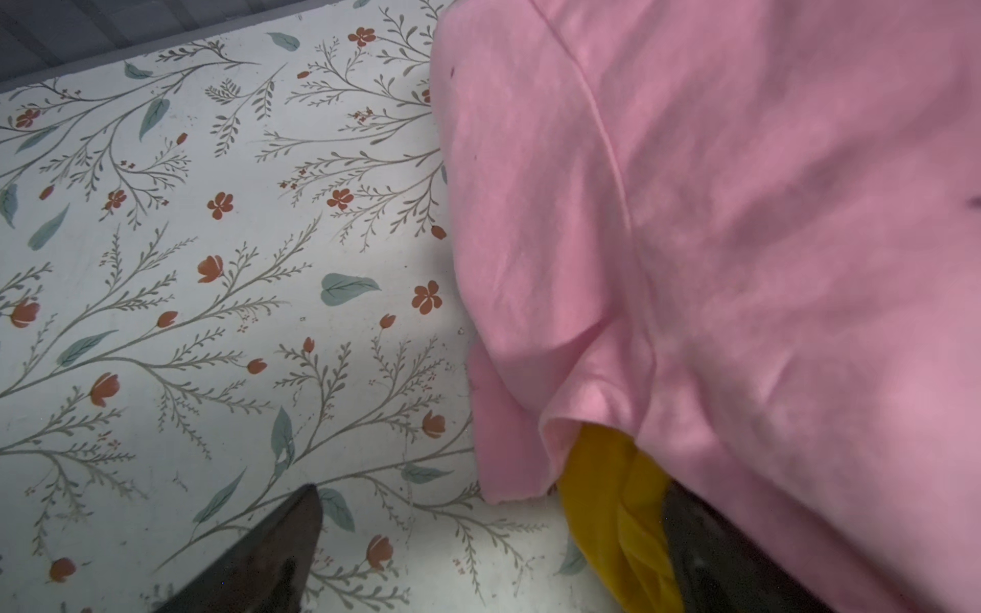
Camera-to-yellow garment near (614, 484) range?
Answer: Relative to the camera, the yellow garment sits at a depth of 117mm.
Check the distance from my fingertips to the pink cloth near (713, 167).
Answer: The Euclidean distance from the gripper fingertips to the pink cloth is 95mm.
In this wrist-cam shot, is the yellow garment on the left or the right side of the fingers?
Answer: To line up with the yellow garment, the gripper must shift right.
